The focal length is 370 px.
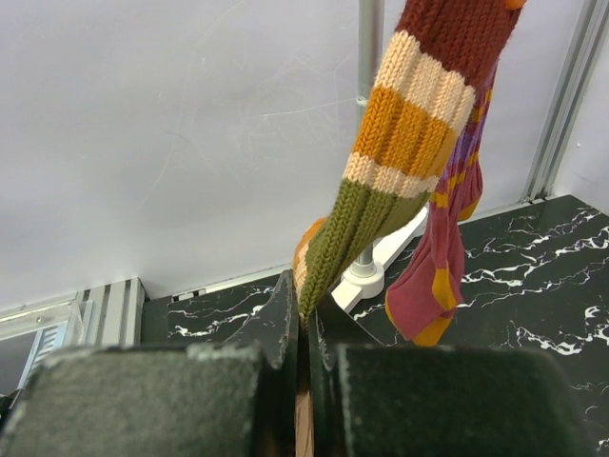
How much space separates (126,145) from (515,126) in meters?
0.592

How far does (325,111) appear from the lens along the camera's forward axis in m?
0.502

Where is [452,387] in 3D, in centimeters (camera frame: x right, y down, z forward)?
(1.2, 1.3, 3.1)

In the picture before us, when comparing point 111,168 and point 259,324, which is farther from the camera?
point 111,168

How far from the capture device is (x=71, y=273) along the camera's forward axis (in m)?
0.532

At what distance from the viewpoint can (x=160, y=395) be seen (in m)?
0.031

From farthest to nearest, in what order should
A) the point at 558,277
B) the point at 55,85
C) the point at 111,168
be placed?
1. the point at 558,277
2. the point at 111,168
3. the point at 55,85

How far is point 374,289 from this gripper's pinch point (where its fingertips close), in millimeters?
362

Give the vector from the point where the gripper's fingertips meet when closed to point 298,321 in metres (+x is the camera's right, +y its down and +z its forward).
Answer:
(-0.001, 0.005, -0.045)

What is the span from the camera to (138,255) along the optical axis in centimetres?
54.5

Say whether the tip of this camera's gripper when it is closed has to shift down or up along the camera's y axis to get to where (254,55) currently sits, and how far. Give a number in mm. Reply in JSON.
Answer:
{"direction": "up", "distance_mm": 229}

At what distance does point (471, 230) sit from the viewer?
1.966ft

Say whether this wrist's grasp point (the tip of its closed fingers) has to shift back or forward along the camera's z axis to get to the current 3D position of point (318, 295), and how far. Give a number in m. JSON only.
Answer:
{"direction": "back", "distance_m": 0.053}

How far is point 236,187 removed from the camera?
1.729 ft

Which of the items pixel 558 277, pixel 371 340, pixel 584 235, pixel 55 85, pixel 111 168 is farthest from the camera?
pixel 584 235

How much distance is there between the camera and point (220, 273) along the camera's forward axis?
1.971ft

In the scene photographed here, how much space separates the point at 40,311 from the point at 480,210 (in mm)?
737

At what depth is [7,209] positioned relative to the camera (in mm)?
457

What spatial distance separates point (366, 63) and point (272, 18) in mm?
155

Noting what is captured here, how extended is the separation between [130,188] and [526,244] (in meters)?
0.576

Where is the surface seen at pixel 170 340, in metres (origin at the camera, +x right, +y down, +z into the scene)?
(-0.175, 0.137, 0.473)

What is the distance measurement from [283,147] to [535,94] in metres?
0.417

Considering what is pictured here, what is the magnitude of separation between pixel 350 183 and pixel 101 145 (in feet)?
1.481

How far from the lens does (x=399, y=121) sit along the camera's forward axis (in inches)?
3.43

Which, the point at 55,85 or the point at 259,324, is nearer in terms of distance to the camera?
the point at 259,324

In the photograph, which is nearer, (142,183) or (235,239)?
(142,183)

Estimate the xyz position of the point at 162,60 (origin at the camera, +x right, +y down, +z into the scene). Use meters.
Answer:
(-0.164, -0.194, 0.416)
